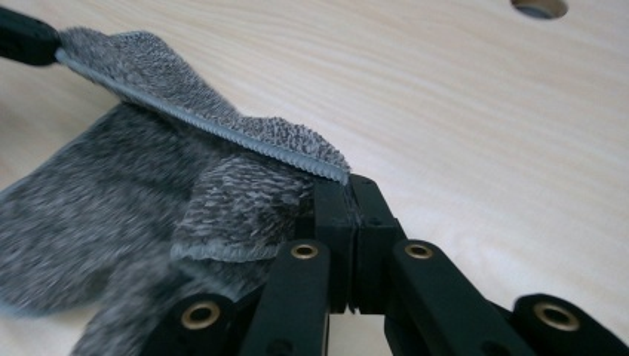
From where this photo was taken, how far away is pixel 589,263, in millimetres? 180 millimetres
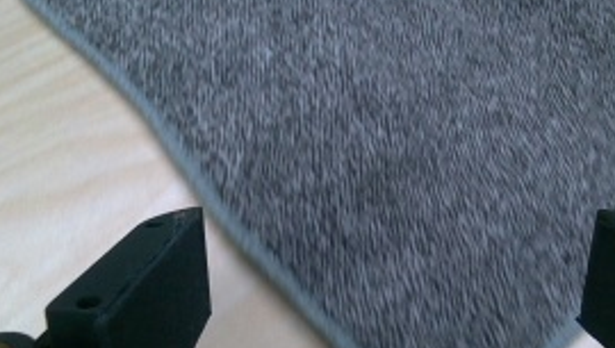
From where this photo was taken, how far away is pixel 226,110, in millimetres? 182 millimetres
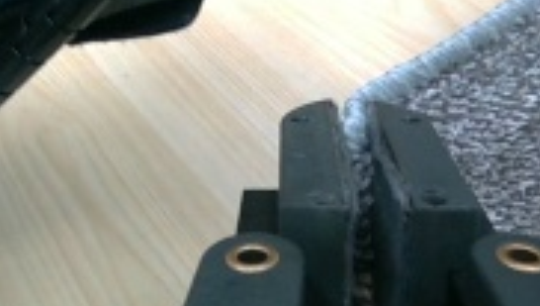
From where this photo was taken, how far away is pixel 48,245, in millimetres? 231 millimetres
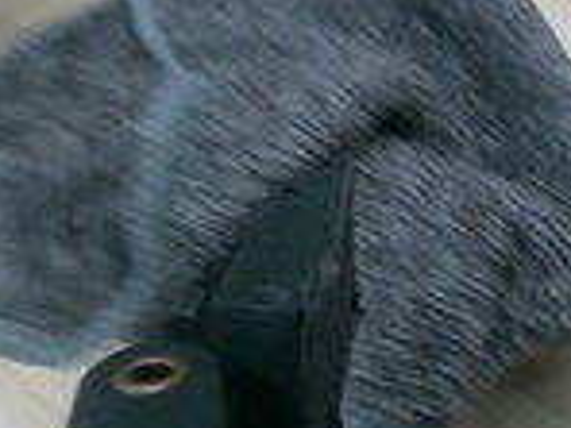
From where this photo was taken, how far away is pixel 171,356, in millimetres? 76 millimetres
